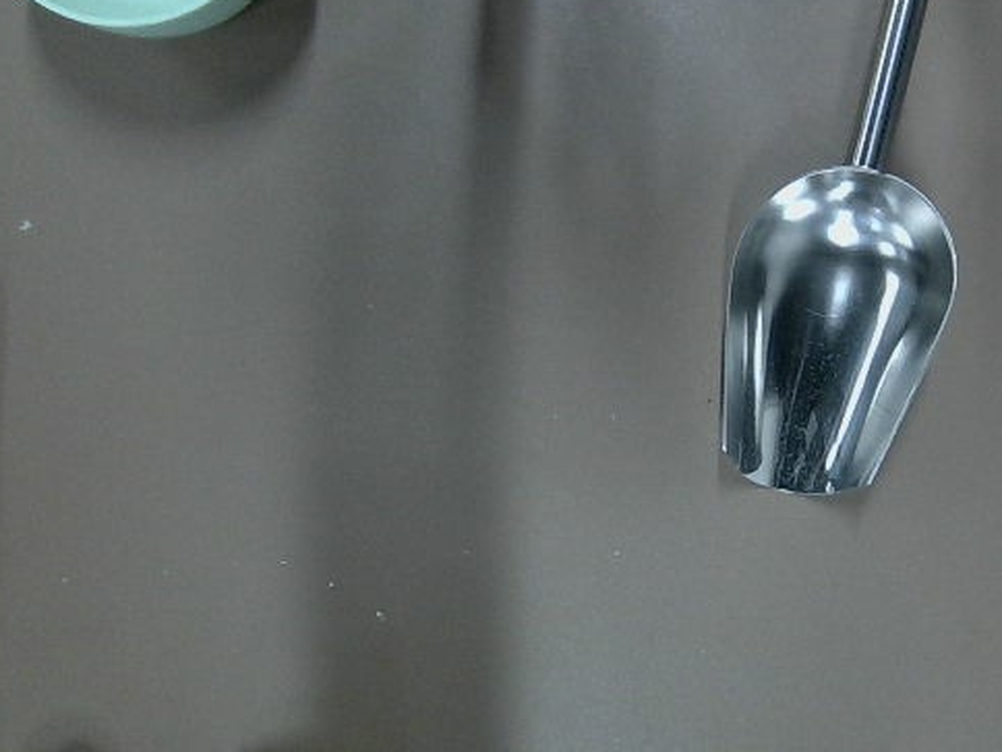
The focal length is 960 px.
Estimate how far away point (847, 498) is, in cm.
45.5
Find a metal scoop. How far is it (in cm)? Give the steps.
Position in the image: (841, 284)
Opposite edges: (777, 195), (954, 254)
Size in pixels = sqrt((954 - 777)^2 + (254 - 195)^2) = 187 px
Actual size: about 8.1 cm
Depth = focal length * actual size / size in pixels = 960 * 8.1 / 187 = 41.6 cm
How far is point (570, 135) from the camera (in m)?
0.457
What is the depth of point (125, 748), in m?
0.444
